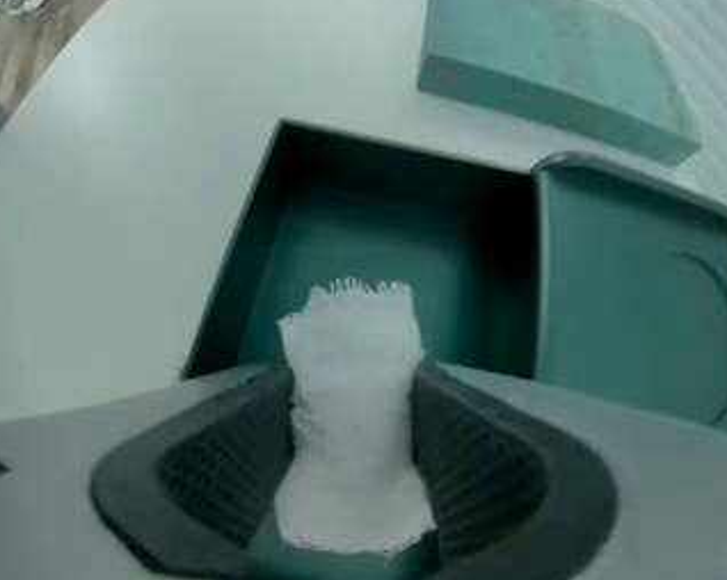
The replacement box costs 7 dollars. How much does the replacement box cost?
7 dollars
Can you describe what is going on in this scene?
Two dark, ribbed gripper fingers are holding a white piece of cloth with frayed edges above an open green box. The box sits on a white table with a green lid-like panel to its right, and a flat green block lies farther back. A bit of wood-look floor shows in the top left corner.
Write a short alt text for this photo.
A gripper holds a piece of white fabric with frayed edges over a dark green box on a white table.
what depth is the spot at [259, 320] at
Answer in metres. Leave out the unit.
0.18
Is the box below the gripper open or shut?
Open
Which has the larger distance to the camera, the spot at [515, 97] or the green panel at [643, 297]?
spot at [515, 97]
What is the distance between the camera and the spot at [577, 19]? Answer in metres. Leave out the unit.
0.22
